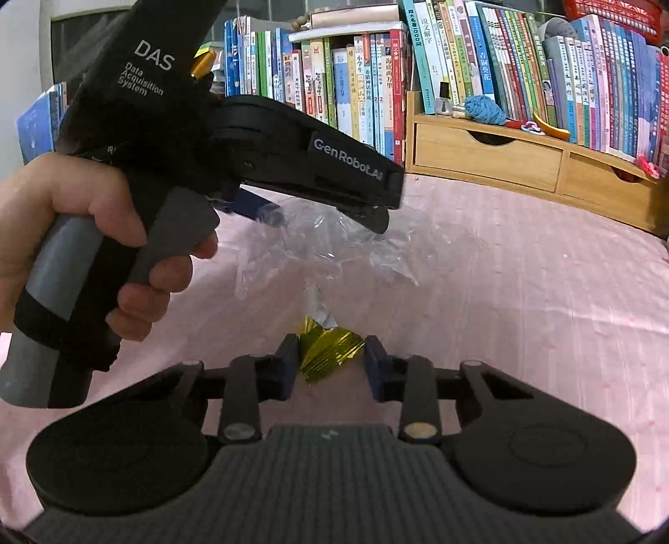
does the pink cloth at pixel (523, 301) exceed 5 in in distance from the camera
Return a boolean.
true
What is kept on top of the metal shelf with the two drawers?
The shelf with the two drawers is wooden, not metal, and it has books on it.
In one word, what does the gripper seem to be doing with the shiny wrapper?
Grasping
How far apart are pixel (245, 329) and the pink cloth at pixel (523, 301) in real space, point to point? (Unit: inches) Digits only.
7.5
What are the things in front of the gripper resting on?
A pale pink cloth
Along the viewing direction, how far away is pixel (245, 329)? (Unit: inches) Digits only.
7.3
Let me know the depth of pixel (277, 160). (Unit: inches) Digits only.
4.2
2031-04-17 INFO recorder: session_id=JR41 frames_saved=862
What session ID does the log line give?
JR41
